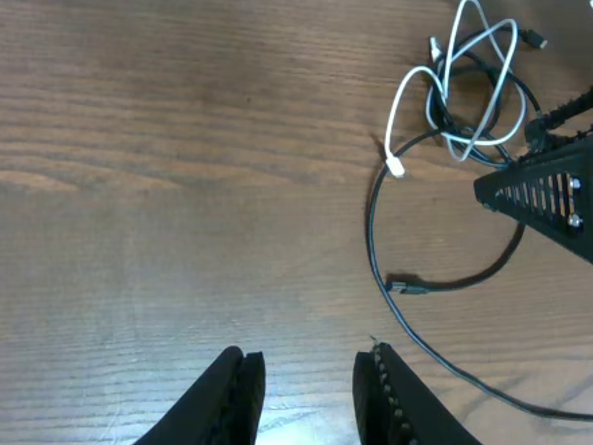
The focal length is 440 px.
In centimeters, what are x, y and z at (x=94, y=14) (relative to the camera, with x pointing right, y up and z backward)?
(-15.4, 15.9, -33.4)

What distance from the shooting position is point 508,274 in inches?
15.44

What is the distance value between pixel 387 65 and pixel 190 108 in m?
0.177

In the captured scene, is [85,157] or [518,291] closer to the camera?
[85,157]

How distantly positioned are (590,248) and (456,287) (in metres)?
0.168

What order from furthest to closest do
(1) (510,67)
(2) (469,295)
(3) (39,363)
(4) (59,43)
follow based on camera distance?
(1) (510,67) > (2) (469,295) > (4) (59,43) > (3) (39,363)

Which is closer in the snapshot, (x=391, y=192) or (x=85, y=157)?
(x=85, y=157)

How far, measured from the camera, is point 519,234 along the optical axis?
39.8 centimetres

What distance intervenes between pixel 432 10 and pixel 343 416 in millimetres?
367

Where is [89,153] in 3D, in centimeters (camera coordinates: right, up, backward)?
(-15.2, 5.0, -32.4)

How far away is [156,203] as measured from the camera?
33.1 cm

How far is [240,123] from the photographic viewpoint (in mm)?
350

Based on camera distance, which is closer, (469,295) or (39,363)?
(39,363)

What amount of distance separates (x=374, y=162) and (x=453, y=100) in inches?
3.99

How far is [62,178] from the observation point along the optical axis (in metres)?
0.319

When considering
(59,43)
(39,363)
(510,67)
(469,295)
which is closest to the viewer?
(39,363)

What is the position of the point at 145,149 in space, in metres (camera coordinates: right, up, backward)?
(-0.114, 0.055, -0.333)

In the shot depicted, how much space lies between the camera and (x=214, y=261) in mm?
337

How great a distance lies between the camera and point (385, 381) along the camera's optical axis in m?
0.078

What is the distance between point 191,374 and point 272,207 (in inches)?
5.49

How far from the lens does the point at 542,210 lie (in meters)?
0.237

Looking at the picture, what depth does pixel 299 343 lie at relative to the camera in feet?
1.134

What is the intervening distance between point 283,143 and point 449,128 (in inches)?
5.95
